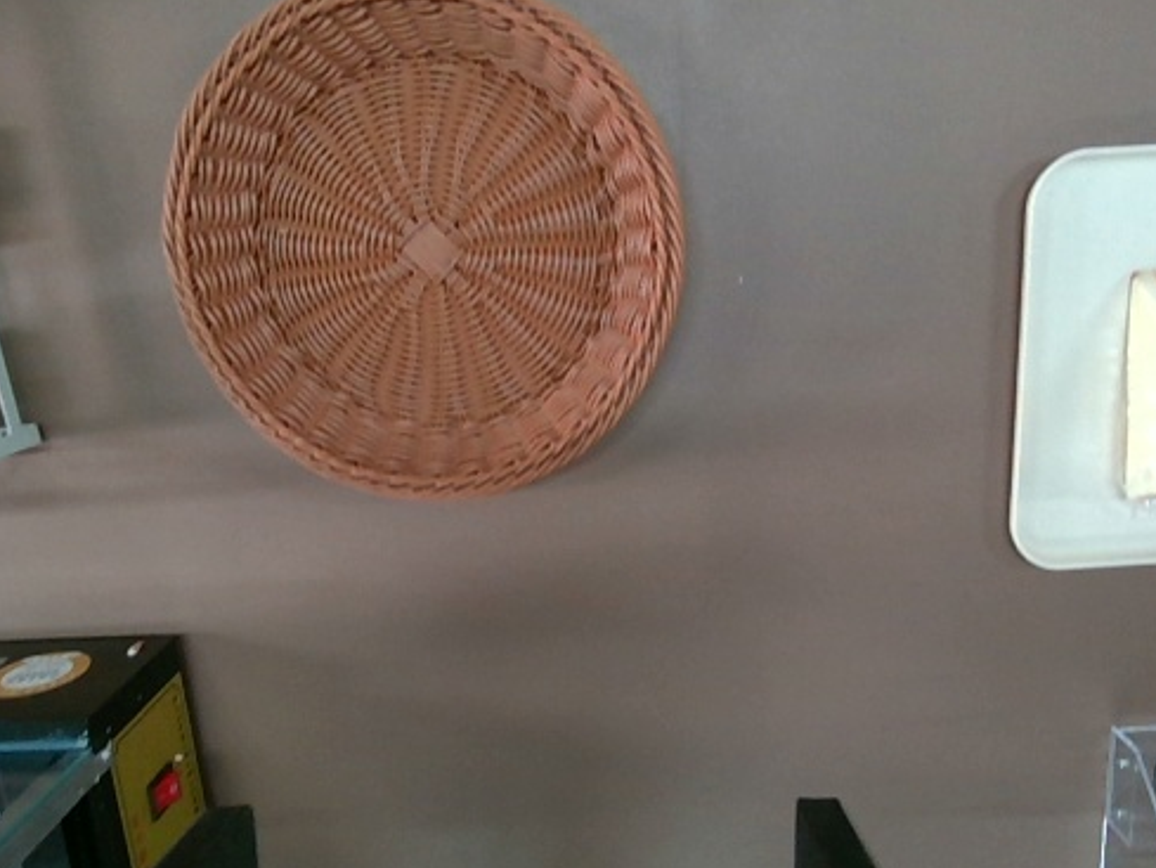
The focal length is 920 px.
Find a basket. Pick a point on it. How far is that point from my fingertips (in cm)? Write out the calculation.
Where the fingertips would meet: pixel (520, 772), depth ~ 16.3 cm
Basket: pixel (421, 228), depth ~ 56.1 cm
Forward = object depth - fingertip depth = 56.1 - 16.3 = 39.8 cm
Right of the fingertips ~ -9.0 cm
Down from the fingertips ~ -20.6 cm
Straight-line distance = sqrt(forward**2 + right**2 + down**2) = sqrt(39.8**2 + (-9.0)**2 + (-20.6)**2) = 45.7 cm
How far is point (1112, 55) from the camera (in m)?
0.531
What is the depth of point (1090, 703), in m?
0.646
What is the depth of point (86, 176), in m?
0.561
